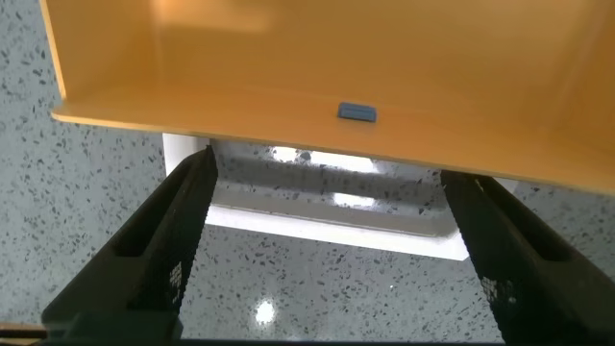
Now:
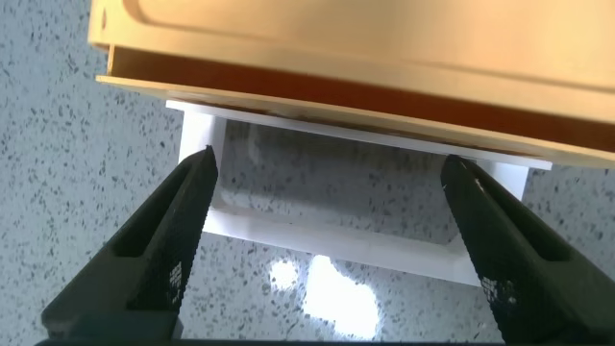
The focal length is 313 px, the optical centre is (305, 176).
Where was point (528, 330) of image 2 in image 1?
on the gripper
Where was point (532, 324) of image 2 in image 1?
on the gripper
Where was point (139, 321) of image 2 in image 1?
on the gripper
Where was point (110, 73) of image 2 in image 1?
moved
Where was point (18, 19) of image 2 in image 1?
out of view
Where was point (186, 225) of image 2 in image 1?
on the gripper
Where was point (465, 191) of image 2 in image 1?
on the gripper
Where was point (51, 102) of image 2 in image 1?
out of view
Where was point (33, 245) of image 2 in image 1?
out of view
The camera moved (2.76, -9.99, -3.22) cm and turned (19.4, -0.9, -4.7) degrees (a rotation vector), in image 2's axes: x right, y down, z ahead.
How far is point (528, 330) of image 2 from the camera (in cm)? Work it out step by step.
Match in image 1: it moves with the camera, so can't triangulate
Estimated depth ≈ 7.5 cm
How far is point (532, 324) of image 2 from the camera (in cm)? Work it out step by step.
Match in image 1: it moves with the camera, so can't triangulate
Estimated depth ≈ 7.3 cm
